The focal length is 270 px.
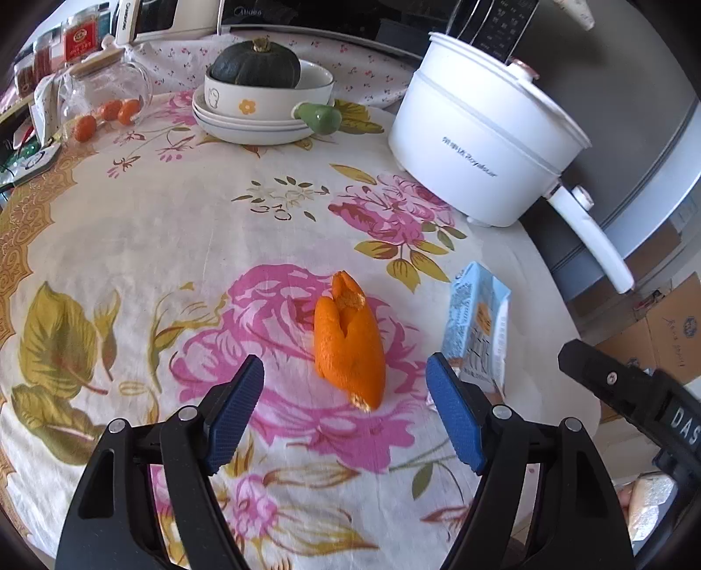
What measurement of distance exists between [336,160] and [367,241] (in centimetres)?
12.0

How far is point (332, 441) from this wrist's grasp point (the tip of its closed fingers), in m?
0.056

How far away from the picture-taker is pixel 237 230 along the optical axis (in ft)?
0.652

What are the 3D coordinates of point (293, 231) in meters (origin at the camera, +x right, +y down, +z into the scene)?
(-0.042, -0.048, 0.212)

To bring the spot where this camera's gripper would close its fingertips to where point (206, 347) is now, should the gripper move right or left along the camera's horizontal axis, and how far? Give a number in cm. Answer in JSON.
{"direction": "left", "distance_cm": 8.6}

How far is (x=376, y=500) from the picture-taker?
0.413ft

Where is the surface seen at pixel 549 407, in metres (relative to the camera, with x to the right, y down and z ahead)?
(0.201, 0.116, 0.191)

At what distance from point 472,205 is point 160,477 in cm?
36.2

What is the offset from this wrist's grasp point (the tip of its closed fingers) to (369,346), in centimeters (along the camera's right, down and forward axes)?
(1.4, -0.2, 2.3)

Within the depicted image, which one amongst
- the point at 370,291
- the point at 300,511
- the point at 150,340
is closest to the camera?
the point at 300,511

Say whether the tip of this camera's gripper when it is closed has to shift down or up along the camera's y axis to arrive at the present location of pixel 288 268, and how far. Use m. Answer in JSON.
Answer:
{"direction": "up", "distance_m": 0.050}

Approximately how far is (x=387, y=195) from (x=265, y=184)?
12.6 cm

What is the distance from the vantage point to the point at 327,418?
0.485 ft

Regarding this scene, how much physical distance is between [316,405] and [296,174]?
0.212 meters

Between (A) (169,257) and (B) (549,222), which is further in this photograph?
(B) (549,222)

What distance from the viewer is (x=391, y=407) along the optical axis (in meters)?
0.161

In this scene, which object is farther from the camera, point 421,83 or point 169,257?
point 421,83

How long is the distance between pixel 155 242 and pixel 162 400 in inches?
4.77

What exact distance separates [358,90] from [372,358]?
45.0 centimetres

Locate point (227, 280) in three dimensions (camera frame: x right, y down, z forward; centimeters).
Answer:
(-8.3, -0.7, 17.6)

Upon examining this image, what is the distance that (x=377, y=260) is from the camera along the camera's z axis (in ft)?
0.726

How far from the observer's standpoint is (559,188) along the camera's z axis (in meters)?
0.243

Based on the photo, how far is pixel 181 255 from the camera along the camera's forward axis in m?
0.175

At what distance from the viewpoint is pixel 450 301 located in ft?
0.687

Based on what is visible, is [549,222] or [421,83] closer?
[421,83]

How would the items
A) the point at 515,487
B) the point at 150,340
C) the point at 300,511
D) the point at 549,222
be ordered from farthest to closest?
the point at 549,222, the point at 150,340, the point at 300,511, the point at 515,487

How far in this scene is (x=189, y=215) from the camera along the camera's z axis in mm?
194
